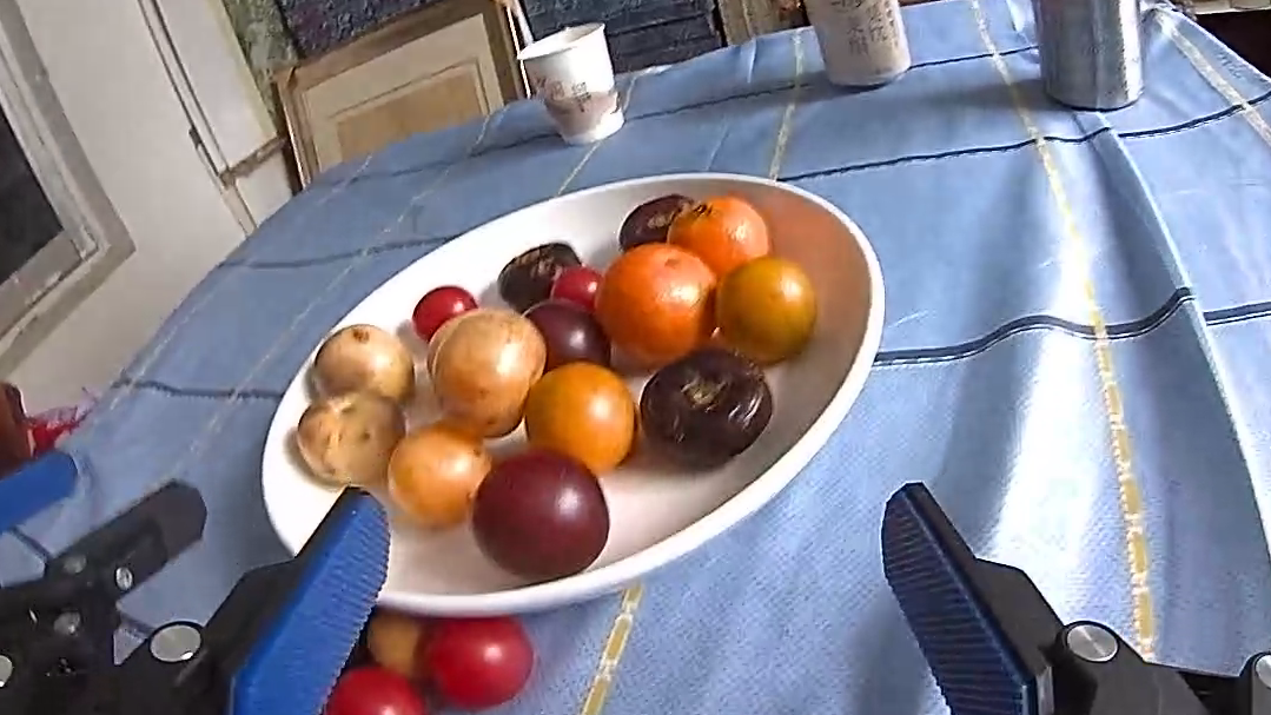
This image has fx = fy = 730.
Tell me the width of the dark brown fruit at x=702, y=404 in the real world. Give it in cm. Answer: My estimate is 4.3 cm.
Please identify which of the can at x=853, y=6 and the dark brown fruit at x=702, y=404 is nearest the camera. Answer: The dark brown fruit sits closer.
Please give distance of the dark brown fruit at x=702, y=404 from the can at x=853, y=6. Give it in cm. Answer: That's roughly 34.9 cm.
